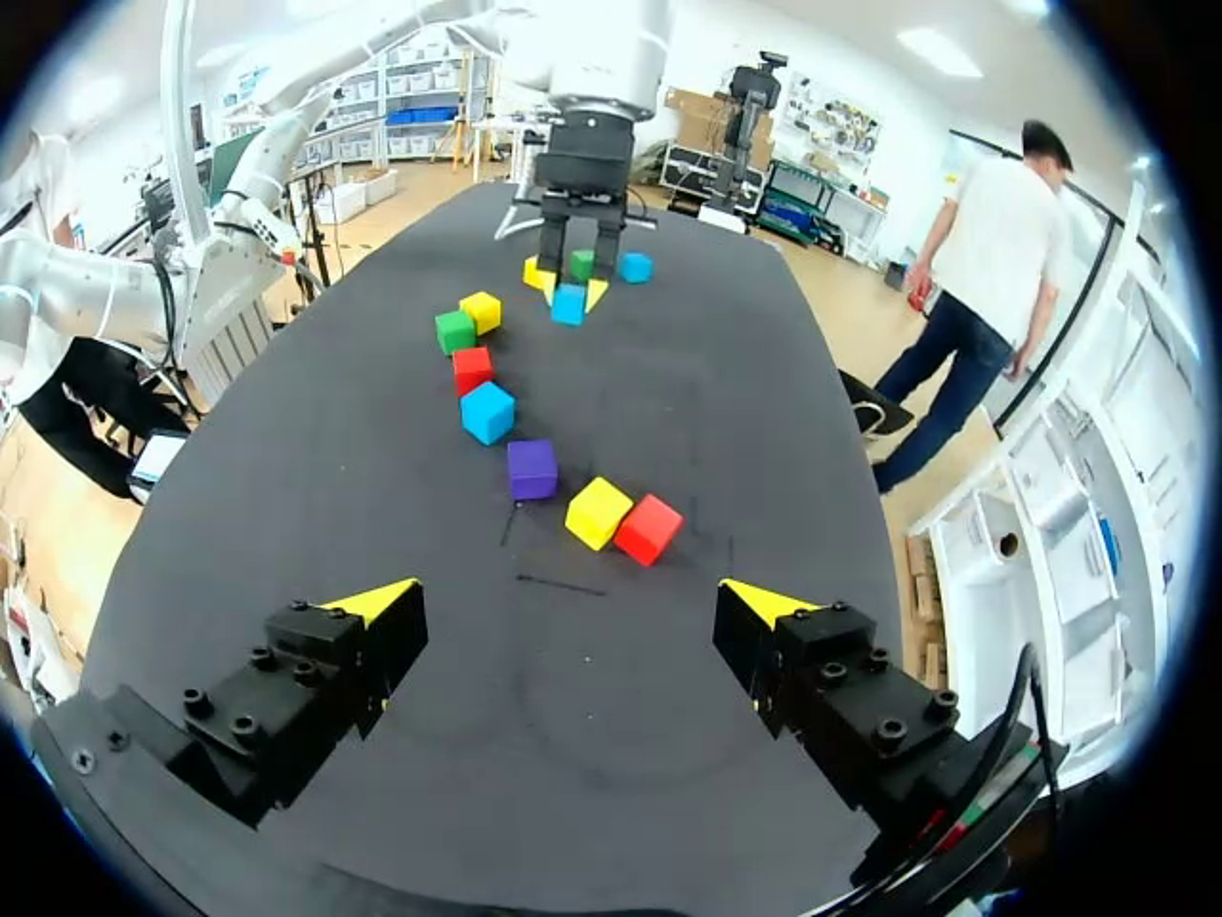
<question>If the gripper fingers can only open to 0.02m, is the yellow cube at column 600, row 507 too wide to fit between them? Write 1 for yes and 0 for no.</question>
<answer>1</answer>
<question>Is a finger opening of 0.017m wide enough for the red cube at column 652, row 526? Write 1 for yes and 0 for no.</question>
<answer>0</answer>
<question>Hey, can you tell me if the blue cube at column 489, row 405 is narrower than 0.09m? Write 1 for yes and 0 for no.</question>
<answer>1</answer>
